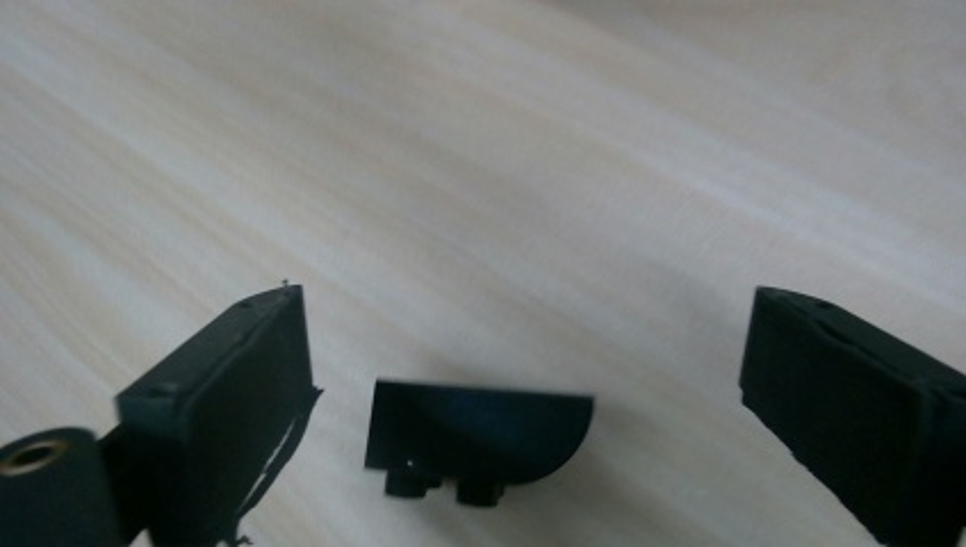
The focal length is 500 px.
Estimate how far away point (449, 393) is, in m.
0.107
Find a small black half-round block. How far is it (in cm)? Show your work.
Pixel: (479, 441)
Endpoints: (366, 439), (573, 454)
Apparent span = sqrt((573 - 366)^2 + (454 - 439)^2) = 208 px
Real span ≈ 4.4 cm
Distance = focal length * real span / apparent span = 500 * 4.4 / 208 = 10.6 cm
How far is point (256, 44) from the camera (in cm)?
18.5
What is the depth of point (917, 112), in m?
0.145
